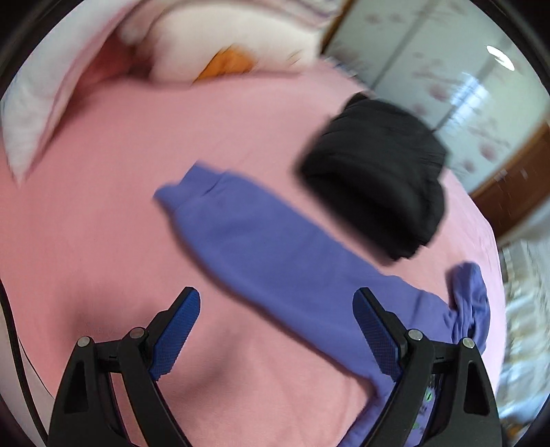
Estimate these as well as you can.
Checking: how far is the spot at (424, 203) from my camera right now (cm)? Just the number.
24.3

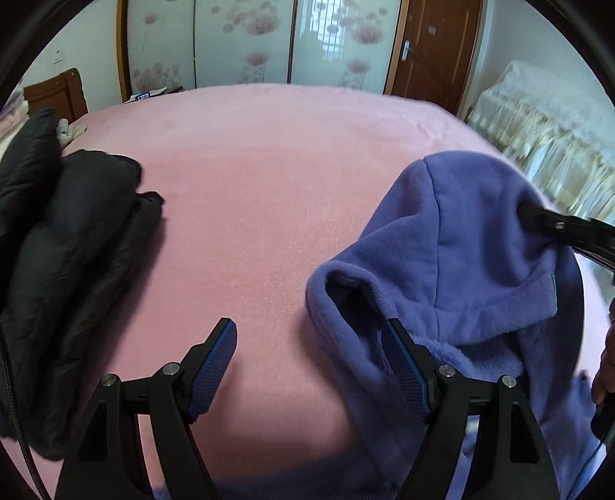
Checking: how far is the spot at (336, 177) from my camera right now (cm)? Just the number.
23.6

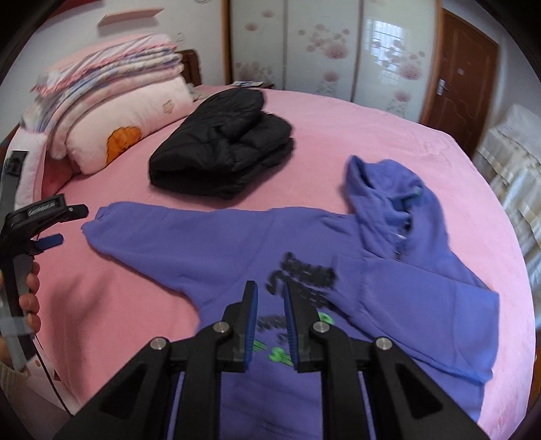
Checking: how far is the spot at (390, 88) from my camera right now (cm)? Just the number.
123.1

